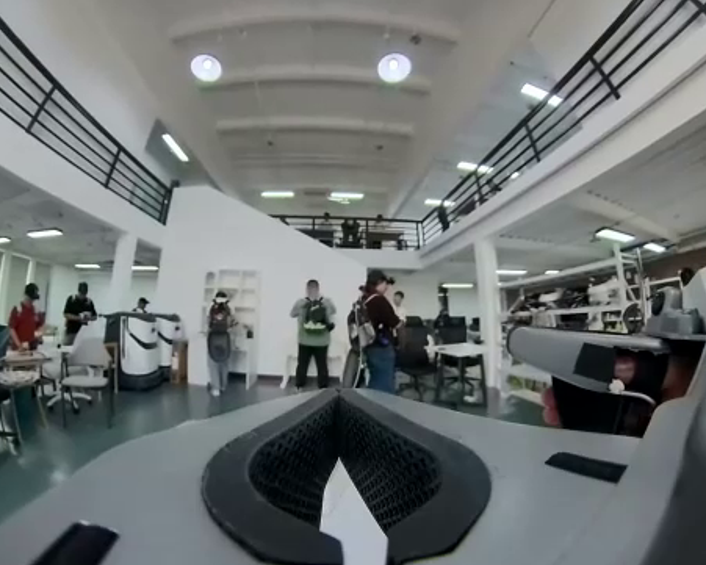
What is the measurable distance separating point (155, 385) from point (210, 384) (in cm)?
77.0

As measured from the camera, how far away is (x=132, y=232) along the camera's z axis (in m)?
2.771

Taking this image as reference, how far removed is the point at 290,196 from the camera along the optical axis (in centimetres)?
792.0

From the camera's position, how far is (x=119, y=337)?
2.166 m

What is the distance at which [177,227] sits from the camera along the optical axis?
11.851 feet

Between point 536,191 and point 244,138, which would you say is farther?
point 244,138

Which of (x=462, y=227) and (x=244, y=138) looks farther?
(x=244, y=138)

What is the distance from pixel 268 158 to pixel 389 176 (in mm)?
3934

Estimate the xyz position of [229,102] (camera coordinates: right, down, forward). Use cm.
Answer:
(-280.4, -419.8, 421.9)

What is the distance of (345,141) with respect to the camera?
19.354 ft

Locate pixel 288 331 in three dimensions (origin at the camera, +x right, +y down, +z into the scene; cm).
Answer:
(-102.9, 79.4, 370.1)

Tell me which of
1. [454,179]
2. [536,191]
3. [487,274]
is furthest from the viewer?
[454,179]

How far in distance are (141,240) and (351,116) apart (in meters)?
5.358

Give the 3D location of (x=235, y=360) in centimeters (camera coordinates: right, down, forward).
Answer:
(-190.5, 130.6, 351.5)

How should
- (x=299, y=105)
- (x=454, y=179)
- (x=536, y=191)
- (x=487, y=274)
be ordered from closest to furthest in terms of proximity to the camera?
(x=536, y=191)
(x=487, y=274)
(x=299, y=105)
(x=454, y=179)

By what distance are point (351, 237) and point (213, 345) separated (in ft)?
13.499

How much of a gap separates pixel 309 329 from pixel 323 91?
5.040m

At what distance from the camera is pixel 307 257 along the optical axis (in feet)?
12.848

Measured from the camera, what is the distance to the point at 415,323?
133.70 inches

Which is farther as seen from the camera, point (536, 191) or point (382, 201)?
point (382, 201)

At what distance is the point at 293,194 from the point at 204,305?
5714 millimetres

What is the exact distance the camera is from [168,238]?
3564mm

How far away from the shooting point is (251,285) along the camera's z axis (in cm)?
362.0
